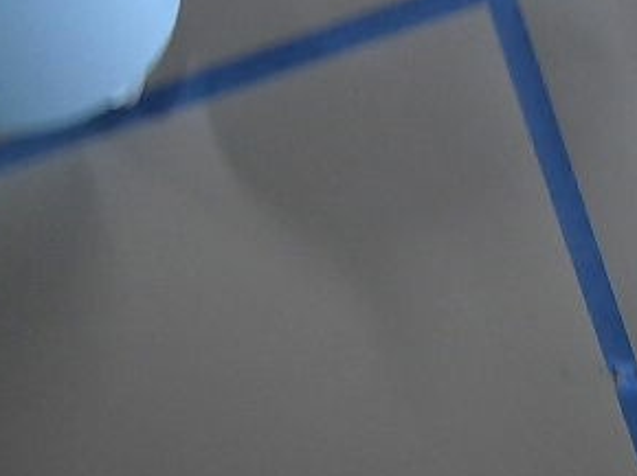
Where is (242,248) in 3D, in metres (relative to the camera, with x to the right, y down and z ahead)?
(-0.024, 0.003, 0.328)

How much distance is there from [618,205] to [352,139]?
0.087 meters

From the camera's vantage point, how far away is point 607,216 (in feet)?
1.042

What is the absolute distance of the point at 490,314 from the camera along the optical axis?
0.323m

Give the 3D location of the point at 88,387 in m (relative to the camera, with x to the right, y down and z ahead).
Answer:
(-0.072, 0.047, 0.334)

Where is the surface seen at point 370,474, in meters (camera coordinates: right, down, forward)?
(0.017, 0.076, 0.329)

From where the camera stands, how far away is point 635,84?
0.315 meters

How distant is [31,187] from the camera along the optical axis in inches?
13.07

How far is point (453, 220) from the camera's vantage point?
0.322m

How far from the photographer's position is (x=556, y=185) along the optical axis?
1.047 feet

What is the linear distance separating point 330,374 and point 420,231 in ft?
0.177

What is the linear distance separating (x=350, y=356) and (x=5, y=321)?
0.109 metres

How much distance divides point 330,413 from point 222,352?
0.039m

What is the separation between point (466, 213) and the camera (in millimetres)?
321

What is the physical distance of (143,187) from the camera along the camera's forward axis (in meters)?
0.329

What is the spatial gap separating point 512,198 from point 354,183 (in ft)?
0.165

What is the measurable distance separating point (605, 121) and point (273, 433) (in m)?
0.145

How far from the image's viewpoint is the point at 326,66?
0.322 meters
